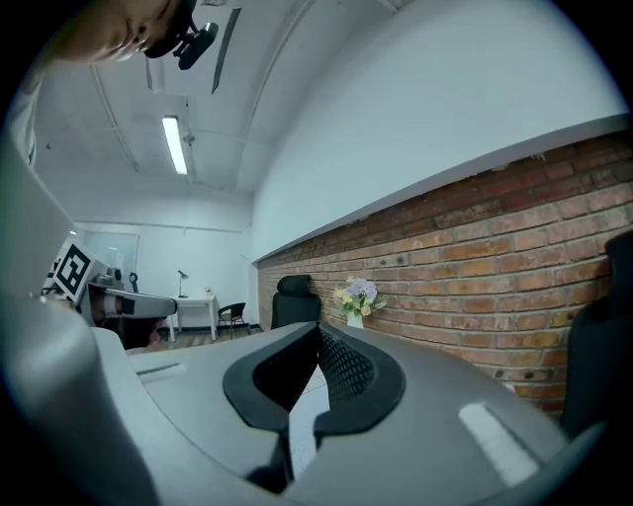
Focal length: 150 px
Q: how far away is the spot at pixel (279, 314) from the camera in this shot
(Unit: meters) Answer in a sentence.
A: From where the picture was taken, the spot at pixel (279, 314) is about 1.162 meters away.
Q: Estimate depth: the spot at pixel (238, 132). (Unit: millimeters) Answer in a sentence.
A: The z-distance from the camera to the spot at pixel (238, 132) is 1751 millimeters.
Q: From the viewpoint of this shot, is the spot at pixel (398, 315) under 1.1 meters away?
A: Yes
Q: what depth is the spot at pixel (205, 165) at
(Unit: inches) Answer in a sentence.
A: The estimated depth of the spot at pixel (205, 165) from the camera is 89.8 inches.
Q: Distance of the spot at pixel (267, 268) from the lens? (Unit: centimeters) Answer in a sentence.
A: Along the camera's viewing axis, the spot at pixel (267, 268) is 230.6 centimeters out.
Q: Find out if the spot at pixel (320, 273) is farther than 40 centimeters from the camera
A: Yes
